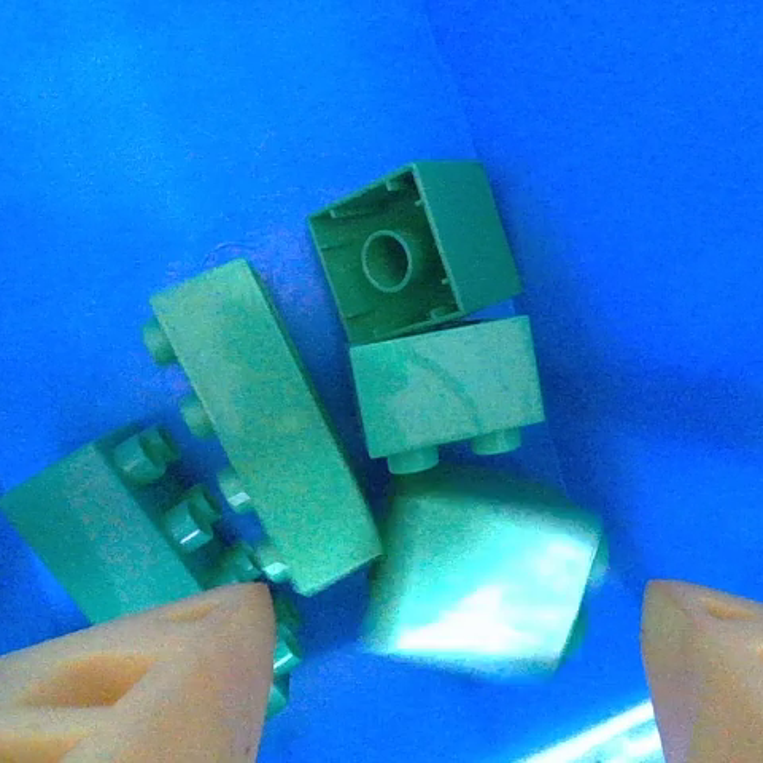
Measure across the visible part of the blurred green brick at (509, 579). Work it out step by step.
Actual span: about 4.0 cm
Endpoints: (385, 551), (583, 597)
Span in the image = sqrt((583 - 385)^2 + (597 - 551)^2) = 203 px
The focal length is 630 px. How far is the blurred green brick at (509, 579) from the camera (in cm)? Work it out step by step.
Depth = focal length * actual span / span in the image = 630 * 4.0 / 203 = 12.4 cm
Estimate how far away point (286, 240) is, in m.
0.146
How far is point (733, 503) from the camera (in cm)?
9.6
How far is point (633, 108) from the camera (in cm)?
8.8
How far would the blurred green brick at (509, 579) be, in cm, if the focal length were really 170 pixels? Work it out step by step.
Depth = focal length * actual span / span in the image = 170 * 4.0 / 203 = 3.3 cm
